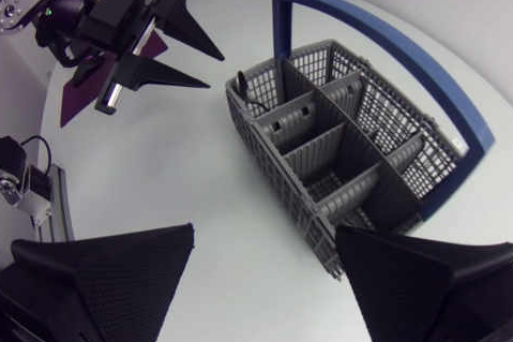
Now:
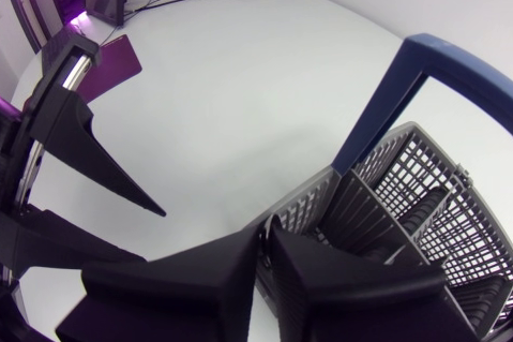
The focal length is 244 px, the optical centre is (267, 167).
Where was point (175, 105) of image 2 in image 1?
[195, 67]
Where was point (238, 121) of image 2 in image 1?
hidden
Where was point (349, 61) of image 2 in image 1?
[326, 27]
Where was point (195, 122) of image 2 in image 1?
[210, 76]
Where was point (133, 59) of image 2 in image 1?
[159, 41]
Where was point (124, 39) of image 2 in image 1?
hidden
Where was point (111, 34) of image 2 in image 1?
hidden
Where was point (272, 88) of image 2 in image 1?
[265, 50]
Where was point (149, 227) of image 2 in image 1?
[179, 140]
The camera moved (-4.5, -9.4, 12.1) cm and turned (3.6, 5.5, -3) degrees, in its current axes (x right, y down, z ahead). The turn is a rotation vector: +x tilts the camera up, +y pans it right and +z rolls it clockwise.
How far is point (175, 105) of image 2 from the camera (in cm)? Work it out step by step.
Match in image 1: (195, 67)
Lens distortion: too large to triangulate
Estimated depth ≈ 33.3 cm
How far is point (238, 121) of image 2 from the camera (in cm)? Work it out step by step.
Match in image 1: hidden, so can't triangulate
Estimated depth ≈ 31.3 cm
